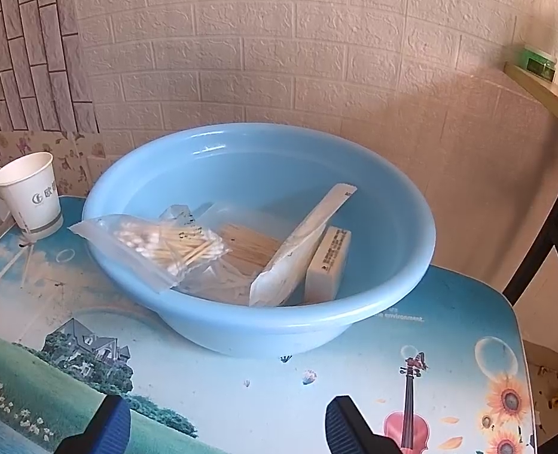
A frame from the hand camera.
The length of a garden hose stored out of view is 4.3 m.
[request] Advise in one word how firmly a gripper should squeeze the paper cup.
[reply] Gently
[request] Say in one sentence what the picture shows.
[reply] The picture shows a blue basin holding a few small packaged items on a decorated table, with a paper cup beside it.
[request] Could you estimate how far the white paper cup @ x=33, y=198 is from the camera?
[reply] 32.3 cm
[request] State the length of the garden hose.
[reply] 4.3 m
[request] Is the small box @ x=329, y=261 or is the spot at pixel x=51, y=427 the farther one from the camera?
[reply] The small box @ x=329, y=261
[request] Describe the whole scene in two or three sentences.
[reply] A light blue plastic basin sits on a table printed with a house, flowers and a violin-like instrument, and it holds a clear bag of cotton swabs, a long white paper packet and a small white block-shaped item. A white paper cup stands to the left of the basin, and a pale brick-patterned wall is behind the table. Two dark gripper fingertips show at the bottom edge.
[request] The picture-printed table @ x=257, y=408 and the light blue basin @ x=401, y=228: which is further from the camera?
[reply] The light blue basin
